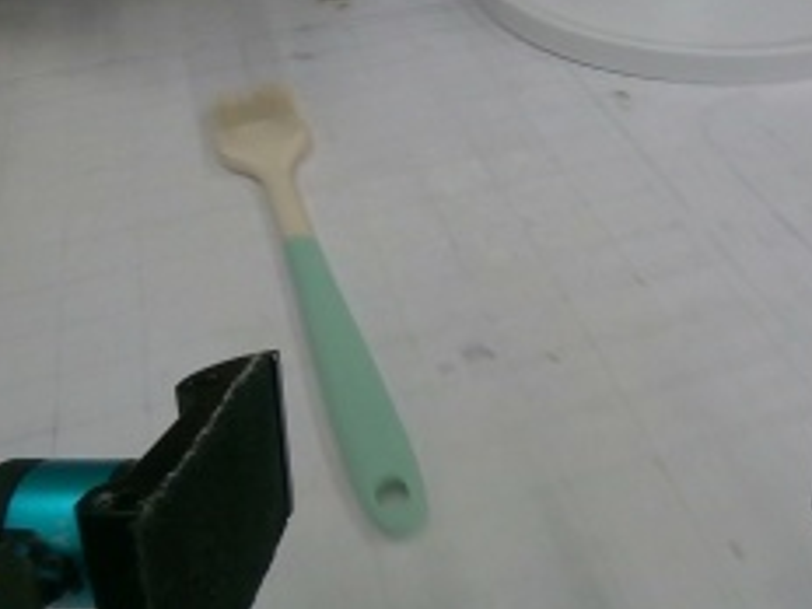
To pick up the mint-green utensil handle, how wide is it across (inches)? 0.6 in.
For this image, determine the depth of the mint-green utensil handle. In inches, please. 7.6 in.
